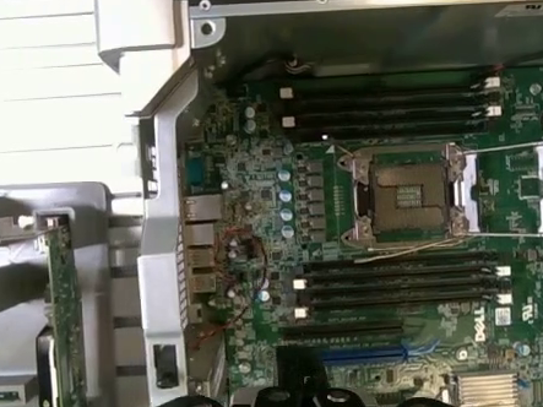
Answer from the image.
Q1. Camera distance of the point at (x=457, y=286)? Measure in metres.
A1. around 0.361m

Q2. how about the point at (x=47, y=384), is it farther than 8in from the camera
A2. yes

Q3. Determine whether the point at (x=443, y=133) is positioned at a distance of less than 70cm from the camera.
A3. yes

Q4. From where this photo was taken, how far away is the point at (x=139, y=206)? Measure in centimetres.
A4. around 37.1cm

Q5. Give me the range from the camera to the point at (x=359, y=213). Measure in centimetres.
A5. around 35.8cm

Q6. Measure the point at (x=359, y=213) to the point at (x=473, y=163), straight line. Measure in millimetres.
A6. around 89mm

